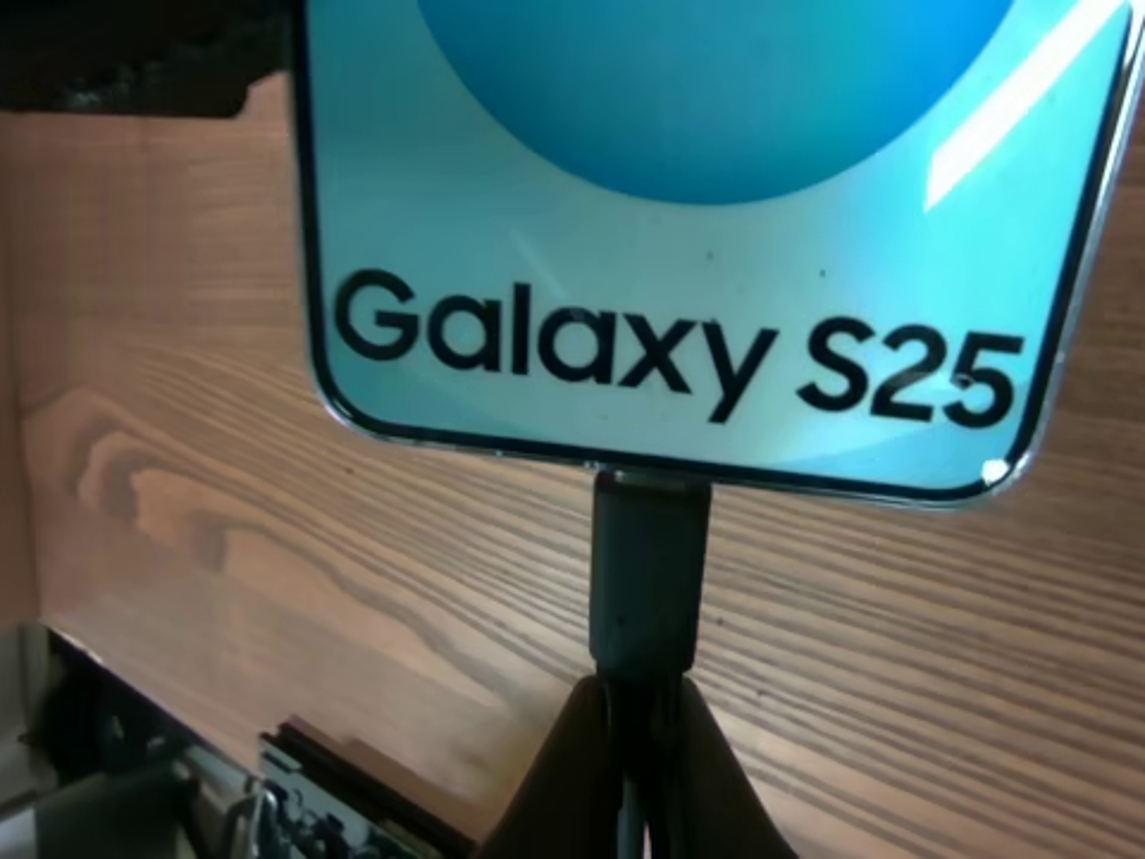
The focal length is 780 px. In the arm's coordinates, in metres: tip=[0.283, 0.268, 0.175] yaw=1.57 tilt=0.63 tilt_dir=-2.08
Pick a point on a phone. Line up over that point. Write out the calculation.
Phone: pixel (702, 225)
Spot straight below the gripper: (949, 472)
Error right in the picture ≈ 0.017 m (measured parallel to the ground, though from here the point appears left of the landing spot)
Error up in the picture ≈ 0.055 m
Picture right, in the arm's axes = (cos(yaw), sin(yaw)) = (cos(1.57), sin(1.57)) = (0.001, 1.000)
Picture up, in the arm's axes = (-sin(yaw), cos(yaw)) = (-1.000, 0.001)
Move = error right · picture right + error up · picture up = 0.017 · (0.001, 1.000) + 0.055 · (-1.000, 0.001) = (-0.055, 0.017) m
Target = tip + move = (0.283, 0.268) + (-0.055, 0.017) = (0.228, 0.285) m
Length of the move = √((-0.055)² + 0.017²) = 0.058 m
Lined up before moving (within 0.02 m)? 0.058 ≥ 0.02, so no
